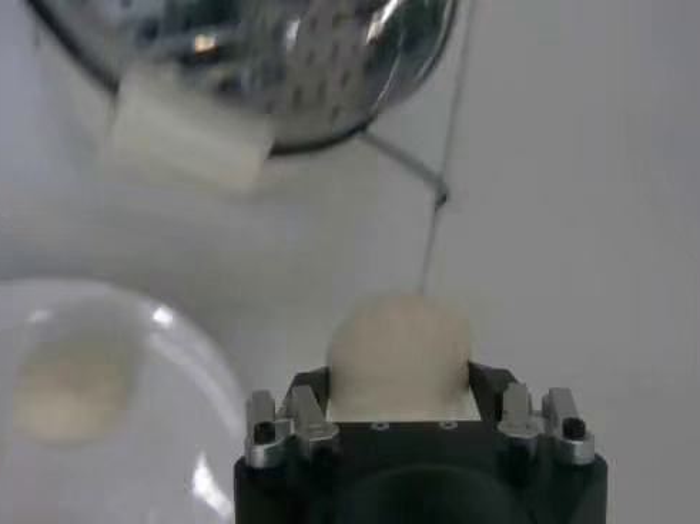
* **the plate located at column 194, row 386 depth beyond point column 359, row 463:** 0.282 m
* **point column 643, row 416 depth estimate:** 0.690 m
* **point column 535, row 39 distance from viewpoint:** 0.666 m
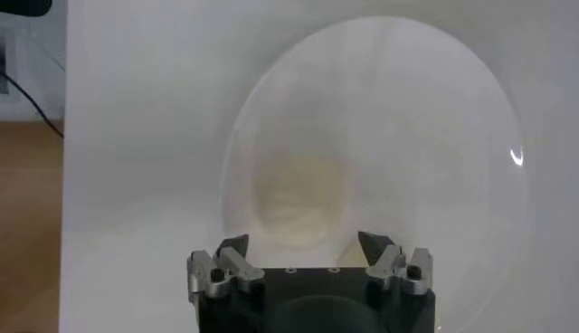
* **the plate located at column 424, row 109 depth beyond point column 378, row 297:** 0.148 m
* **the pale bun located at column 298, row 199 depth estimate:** 0.271 m
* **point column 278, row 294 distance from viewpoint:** 0.143 m
